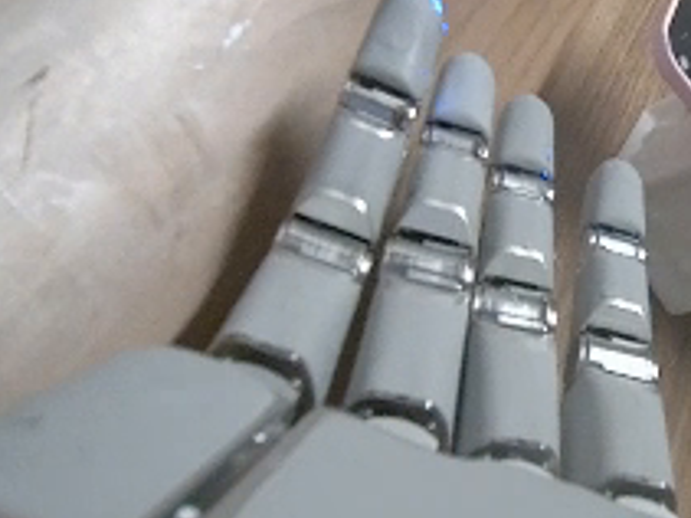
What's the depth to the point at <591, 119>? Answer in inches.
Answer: 9.6 inches
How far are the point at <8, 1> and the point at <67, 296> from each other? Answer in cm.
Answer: 5.0 centimeters
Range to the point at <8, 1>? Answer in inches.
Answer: 6.3 inches
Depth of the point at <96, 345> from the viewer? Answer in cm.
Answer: 15.4 centimeters
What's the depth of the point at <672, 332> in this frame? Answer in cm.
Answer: 24.9 centimeters
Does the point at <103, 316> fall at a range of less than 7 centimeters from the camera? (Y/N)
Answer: N
